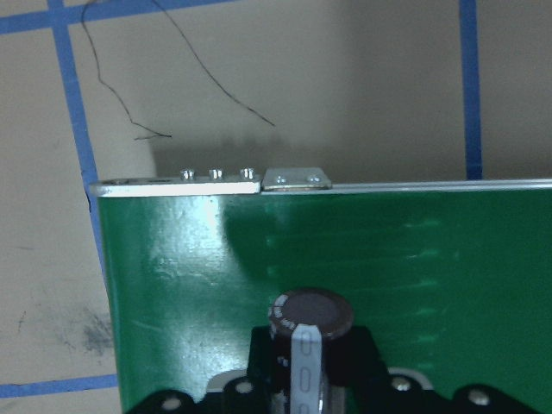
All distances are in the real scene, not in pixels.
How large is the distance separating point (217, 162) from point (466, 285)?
0.518 feet

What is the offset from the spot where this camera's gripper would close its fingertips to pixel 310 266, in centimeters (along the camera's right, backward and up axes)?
(0.3, -3.3, 2.9)

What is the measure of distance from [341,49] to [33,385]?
0.315 metres

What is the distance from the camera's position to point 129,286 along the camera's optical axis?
19.6 cm

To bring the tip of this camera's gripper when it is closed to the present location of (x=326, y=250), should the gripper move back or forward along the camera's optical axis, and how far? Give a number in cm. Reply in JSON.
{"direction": "forward", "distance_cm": 3.1}

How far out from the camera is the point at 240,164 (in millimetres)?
254

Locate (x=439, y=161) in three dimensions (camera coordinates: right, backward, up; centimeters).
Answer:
(10.0, -25.0, 2.8)

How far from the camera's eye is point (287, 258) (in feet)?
0.632

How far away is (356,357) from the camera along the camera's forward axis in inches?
5.34

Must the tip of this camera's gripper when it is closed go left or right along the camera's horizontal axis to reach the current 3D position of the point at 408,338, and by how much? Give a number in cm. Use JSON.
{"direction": "right", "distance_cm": 5.2}

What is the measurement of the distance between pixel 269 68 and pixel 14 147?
17.1cm

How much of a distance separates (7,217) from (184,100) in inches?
5.63

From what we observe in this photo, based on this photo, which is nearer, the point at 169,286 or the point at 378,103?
the point at 169,286

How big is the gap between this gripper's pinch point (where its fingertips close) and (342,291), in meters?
0.043

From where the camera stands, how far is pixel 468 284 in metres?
0.194

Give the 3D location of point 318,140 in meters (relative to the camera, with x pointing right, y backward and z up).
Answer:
(0.024, -0.250, 0.042)

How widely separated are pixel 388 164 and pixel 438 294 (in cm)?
9.0

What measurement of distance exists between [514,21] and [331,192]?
16.2 cm

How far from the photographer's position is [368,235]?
0.624 ft

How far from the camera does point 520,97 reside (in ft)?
0.799

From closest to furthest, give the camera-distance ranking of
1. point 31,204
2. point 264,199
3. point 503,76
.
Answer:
point 264,199
point 503,76
point 31,204

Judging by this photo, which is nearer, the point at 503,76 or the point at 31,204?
the point at 503,76

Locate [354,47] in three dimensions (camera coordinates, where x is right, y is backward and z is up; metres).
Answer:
(0.045, -0.241, 0.096)

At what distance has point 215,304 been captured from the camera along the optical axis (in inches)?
7.77

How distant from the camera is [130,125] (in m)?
0.251

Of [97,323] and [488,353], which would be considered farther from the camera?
[97,323]

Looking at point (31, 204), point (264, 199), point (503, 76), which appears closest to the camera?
point (264, 199)
